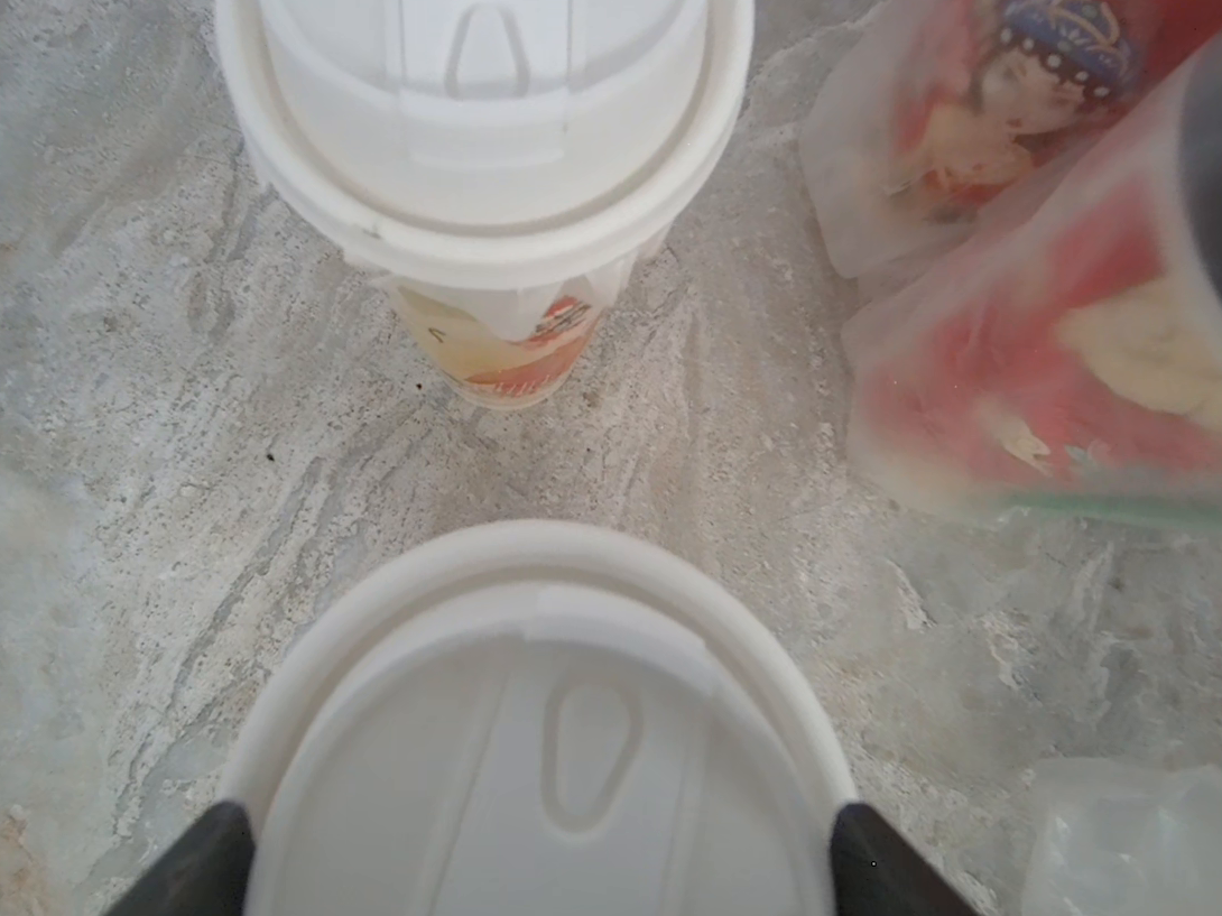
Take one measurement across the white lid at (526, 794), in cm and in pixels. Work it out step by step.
Real span ≈ 7.9 cm
Edge pixels: (229, 794), (851, 794)
Span in pixels = 851 − 229 = 622 px
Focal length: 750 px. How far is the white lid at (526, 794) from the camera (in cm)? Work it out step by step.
Depth = focal length × real span ÷ span in pixels = 750 × 7.9 ÷ 622 = 9.5 cm
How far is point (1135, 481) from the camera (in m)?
0.185
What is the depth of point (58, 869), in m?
0.247
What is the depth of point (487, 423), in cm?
28.1
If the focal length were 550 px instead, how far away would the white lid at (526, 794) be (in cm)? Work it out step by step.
Depth = focal length × real span ÷ span in pixels = 550 × 7.9 ÷ 622 = 7.0 cm
